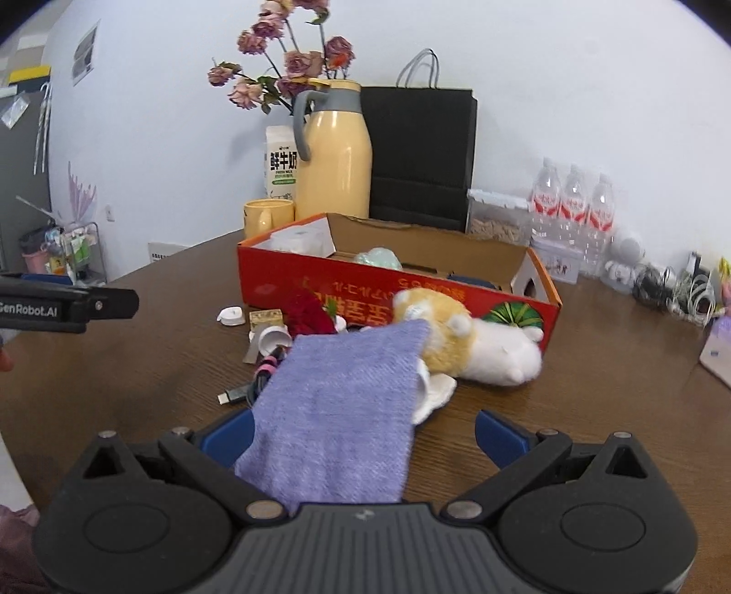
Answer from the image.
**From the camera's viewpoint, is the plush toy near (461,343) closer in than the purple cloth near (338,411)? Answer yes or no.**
no

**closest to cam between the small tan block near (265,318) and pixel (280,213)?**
small tan block near (265,318)

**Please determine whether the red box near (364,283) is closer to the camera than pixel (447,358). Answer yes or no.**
no

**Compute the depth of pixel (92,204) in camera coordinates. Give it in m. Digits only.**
1.288

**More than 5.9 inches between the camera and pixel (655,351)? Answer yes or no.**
yes

